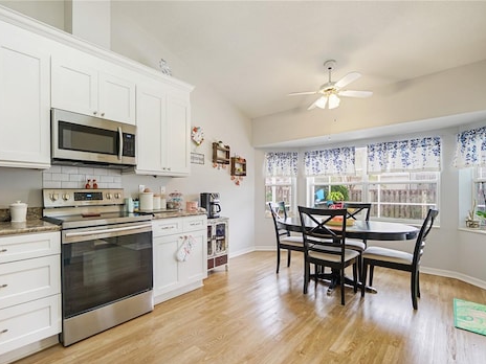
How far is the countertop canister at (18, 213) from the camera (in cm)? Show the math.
Opposite edges: (18, 200), (18, 223)
Actual size ≈ 18.3 cm
Size in pixels = 223 − 200 = 23 px
Focal length ≈ 260 px
Depth = focal length × actual size / size in pixels = 260 × 18.3 / 23 = 206.9 cm
